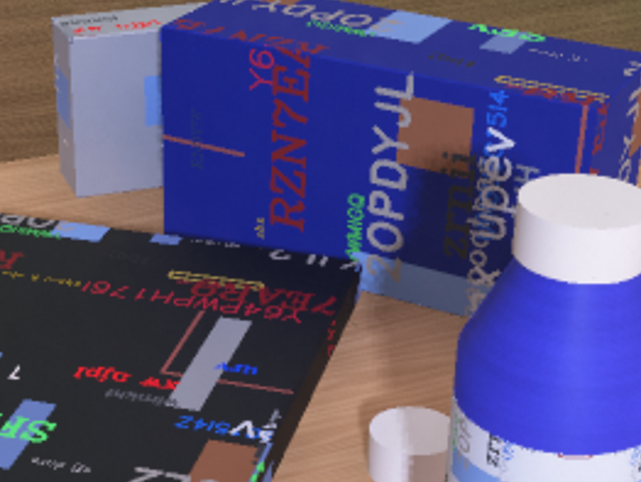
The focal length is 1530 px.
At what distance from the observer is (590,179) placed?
0.355 metres

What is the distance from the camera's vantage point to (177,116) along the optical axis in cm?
58.4

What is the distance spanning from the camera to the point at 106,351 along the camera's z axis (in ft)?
1.635

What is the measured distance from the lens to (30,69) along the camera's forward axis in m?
2.831

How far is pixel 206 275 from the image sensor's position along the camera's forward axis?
0.550 m

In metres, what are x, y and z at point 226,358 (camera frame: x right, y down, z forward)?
(-0.031, 0.038, 0.497)

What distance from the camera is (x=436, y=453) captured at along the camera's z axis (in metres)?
0.451

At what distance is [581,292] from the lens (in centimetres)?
33.9

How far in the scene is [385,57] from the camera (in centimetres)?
54.6

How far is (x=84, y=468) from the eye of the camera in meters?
0.436
